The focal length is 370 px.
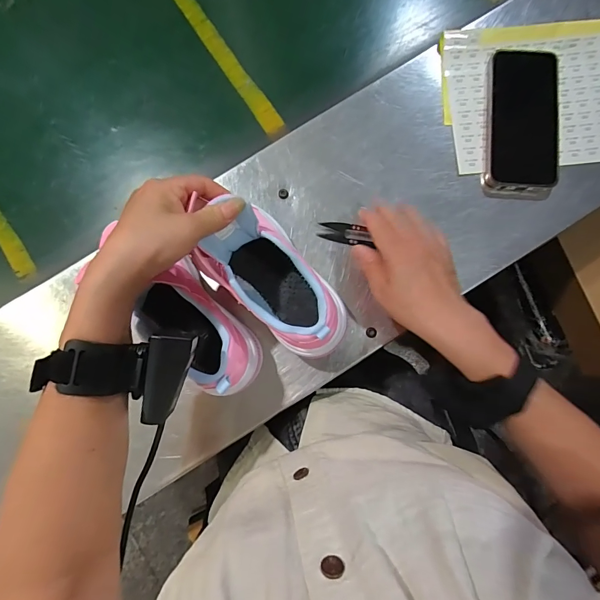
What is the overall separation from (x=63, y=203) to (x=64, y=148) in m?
0.068

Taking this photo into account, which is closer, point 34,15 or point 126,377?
point 126,377

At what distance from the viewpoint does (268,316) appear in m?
0.332

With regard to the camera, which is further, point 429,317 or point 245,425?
point 245,425

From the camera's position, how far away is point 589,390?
2.810 feet

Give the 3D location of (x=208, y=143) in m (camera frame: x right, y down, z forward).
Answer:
(-0.114, -0.195, 0.467)

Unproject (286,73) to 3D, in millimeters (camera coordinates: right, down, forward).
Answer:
(-50, -821, 1358)

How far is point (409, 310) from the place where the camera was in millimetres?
329

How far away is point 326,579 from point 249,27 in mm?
1551

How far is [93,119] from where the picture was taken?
1.531 ft

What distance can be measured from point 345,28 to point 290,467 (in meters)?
1.369

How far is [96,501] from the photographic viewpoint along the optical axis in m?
0.246

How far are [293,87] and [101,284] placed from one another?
136.8 cm

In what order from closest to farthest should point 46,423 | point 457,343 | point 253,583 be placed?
point 253,583 < point 46,423 < point 457,343

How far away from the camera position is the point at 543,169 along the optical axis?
16.34 inches

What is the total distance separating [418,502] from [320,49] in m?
1.442

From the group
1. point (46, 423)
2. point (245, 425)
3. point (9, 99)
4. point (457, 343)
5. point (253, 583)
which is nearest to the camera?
point (253, 583)

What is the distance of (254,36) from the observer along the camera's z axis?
4.294 ft

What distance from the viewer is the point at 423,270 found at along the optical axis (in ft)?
1.085

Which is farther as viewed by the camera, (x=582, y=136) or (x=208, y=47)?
(x=208, y=47)

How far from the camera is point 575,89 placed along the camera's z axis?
43.0 centimetres

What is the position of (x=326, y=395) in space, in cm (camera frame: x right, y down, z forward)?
(3.1, 11.4, 44.4)

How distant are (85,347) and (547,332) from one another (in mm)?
646
